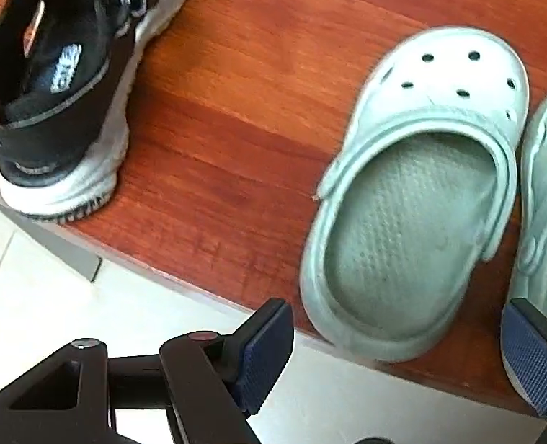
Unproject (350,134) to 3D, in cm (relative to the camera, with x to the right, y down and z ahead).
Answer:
(3.6, -4.1, 24.9)

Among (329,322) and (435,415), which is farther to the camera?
(435,415)

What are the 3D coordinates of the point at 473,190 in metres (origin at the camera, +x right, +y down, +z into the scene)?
(0.086, -0.013, 0.223)

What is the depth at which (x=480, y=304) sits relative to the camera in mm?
244

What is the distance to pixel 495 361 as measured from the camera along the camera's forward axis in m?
0.235

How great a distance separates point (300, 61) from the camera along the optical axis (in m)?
0.289

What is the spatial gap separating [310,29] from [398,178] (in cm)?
10.9

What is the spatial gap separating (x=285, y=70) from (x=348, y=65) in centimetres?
3.5

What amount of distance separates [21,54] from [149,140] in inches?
3.29

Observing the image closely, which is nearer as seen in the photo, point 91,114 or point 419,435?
point 91,114

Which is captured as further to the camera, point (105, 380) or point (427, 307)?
point (427, 307)

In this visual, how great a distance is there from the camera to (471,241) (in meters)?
0.214

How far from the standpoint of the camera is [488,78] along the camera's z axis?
23.7cm

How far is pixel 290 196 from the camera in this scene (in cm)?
26.3

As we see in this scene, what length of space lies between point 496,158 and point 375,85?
0.254ft

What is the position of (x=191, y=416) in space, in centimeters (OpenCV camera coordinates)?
(-1.4, 2.9, 7.8)

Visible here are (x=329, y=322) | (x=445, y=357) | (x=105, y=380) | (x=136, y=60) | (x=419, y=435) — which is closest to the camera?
(x=105, y=380)

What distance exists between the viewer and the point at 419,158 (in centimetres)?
24.3

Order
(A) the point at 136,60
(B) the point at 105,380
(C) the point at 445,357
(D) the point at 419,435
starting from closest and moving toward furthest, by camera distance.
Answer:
1. (B) the point at 105,380
2. (C) the point at 445,357
3. (A) the point at 136,60
4. (D) the point at 419,435

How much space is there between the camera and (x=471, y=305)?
9.59 inches

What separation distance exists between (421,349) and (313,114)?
13.3 cm

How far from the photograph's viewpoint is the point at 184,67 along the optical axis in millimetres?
288

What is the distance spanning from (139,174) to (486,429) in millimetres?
914
